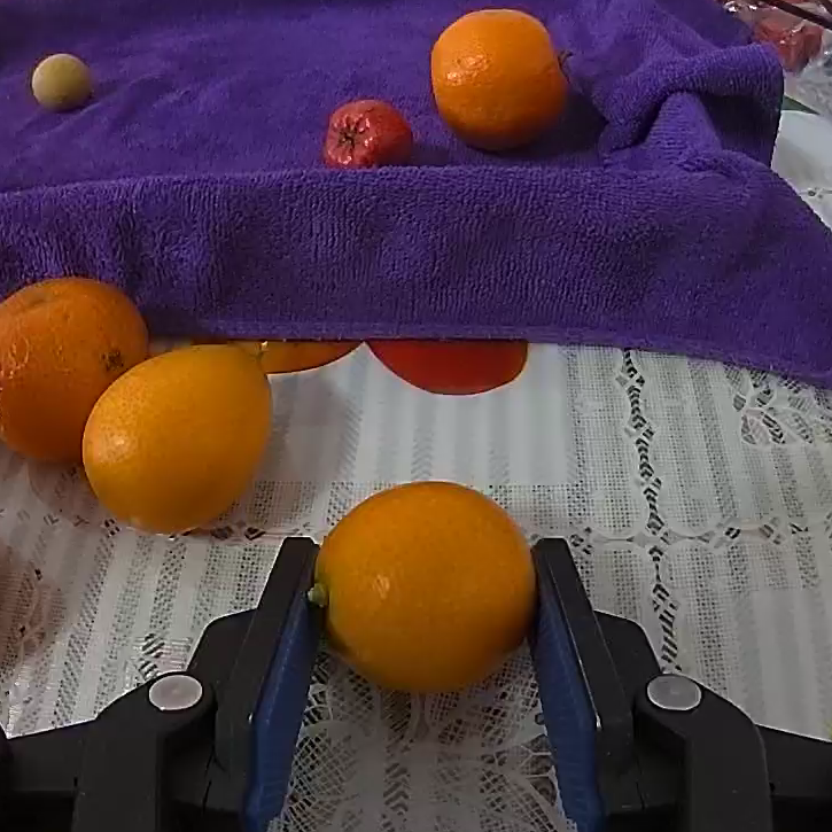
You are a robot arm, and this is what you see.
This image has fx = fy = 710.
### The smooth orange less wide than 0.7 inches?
no

